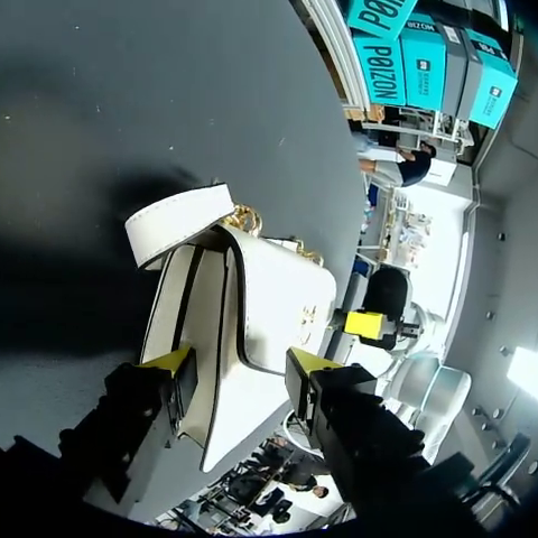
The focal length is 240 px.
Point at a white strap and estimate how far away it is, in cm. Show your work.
Location: (175, 221)
Endpoints: (165, 198), (191, 239)
Apparent size = √((191 − 165)² + (239 − 198)²) = 49 px
Real size ≈ 1.9 cm
Distance = focal length × real size ÷ apparent size = 240 × 1.9 ÷ 49 = 9.3 cm
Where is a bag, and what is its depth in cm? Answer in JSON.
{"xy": [263, 303], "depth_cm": 11.0}
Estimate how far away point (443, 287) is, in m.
3.35
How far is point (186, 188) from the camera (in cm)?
12.6
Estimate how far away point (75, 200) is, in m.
0.08
